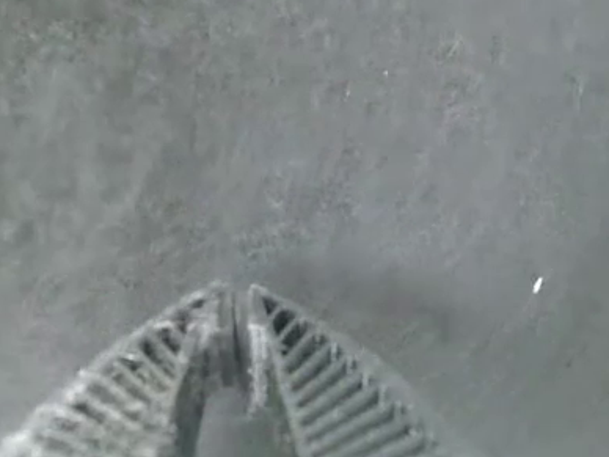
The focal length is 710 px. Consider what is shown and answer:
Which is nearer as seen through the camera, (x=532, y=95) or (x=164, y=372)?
(x=164, y=372)

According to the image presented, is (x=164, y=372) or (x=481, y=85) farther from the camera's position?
(x=481, y=85)

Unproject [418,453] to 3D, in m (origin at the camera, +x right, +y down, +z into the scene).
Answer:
(0.014, 0.028, 0.092)

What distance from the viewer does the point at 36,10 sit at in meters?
0.146

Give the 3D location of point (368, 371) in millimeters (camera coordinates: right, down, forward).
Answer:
(9, 21, 106)

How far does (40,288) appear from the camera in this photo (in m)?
0.141

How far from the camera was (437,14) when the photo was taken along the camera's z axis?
0.156 meters

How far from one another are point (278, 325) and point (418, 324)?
39 millimetres

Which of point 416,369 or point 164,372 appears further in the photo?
point 416,369

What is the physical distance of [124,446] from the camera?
9.1 centimetres

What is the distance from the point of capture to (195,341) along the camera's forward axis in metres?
0.114

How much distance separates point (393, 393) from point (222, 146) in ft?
0.225

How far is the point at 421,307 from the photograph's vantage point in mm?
150

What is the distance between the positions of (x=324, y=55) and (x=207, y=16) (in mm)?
26

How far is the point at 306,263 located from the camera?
0.148 m

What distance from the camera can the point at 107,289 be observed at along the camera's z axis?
0.143 meters

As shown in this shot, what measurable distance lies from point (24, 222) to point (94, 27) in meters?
0.043

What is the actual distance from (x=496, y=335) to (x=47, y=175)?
0.323ft

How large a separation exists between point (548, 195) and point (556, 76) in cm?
2.7

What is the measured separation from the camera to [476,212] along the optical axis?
0.503ft

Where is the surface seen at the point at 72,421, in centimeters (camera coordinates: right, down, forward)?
(-3.0, 2.5, 9.4)
